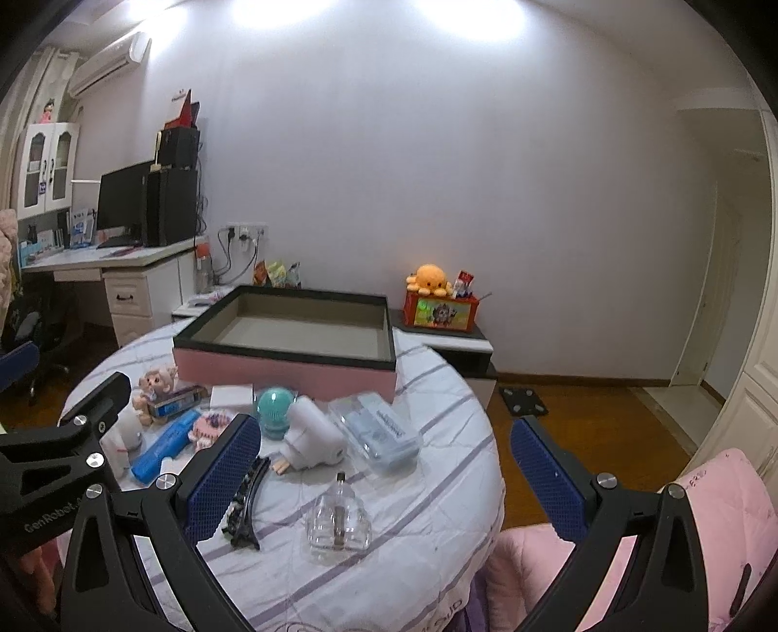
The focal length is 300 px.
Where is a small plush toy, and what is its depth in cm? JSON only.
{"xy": [428, 282], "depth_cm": 130.7}
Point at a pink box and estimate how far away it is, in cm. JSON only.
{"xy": [325, 345], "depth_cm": 45.4}
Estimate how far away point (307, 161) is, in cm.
124.5
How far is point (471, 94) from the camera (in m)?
1.105
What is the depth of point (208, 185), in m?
1.247
